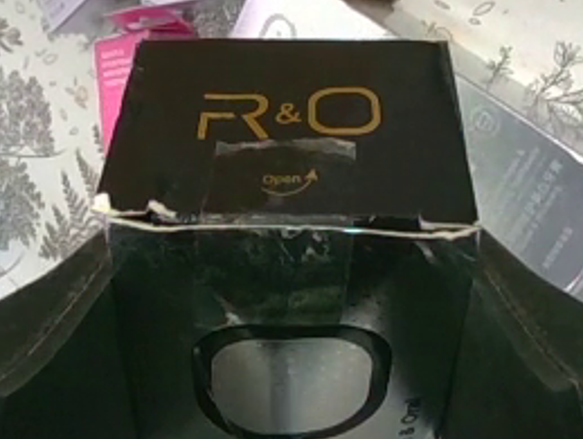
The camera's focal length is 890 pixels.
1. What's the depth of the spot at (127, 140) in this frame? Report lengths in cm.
I'd estimate 11.6 centimetres.
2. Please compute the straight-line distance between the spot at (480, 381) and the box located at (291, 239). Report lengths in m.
~0.027 metres
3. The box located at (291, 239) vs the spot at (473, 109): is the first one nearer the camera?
yep
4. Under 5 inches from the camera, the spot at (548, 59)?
nope
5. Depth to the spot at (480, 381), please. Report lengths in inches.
It's roughly 4.0 inches from the lens.
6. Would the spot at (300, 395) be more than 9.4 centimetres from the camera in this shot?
yep
